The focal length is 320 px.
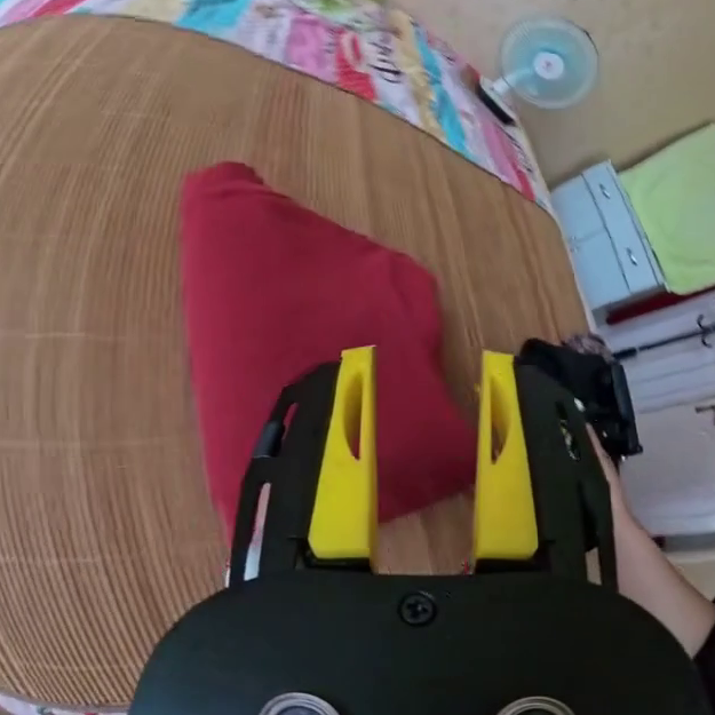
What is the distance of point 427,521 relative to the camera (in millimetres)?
329

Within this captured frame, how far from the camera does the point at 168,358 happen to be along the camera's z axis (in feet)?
0.86

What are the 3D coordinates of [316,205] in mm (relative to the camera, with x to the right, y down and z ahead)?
(-59, -192, 389)

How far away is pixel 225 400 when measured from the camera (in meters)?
0.26

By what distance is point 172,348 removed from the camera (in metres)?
0.27

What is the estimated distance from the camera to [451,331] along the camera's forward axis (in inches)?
17.79

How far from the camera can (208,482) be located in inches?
9.92

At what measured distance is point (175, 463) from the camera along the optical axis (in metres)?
0.24

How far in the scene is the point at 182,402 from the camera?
26.0 cm

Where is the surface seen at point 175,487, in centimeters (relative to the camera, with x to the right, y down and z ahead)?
(-15.4, 10.4, 23.7)

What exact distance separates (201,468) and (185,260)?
0.19m

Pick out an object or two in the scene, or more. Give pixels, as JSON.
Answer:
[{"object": "colourful patterned sheet", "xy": [256, 4]}, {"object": "woven bamboo mat", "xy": [50, 312]}, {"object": "folded red long sleeve", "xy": [302, 312]}]
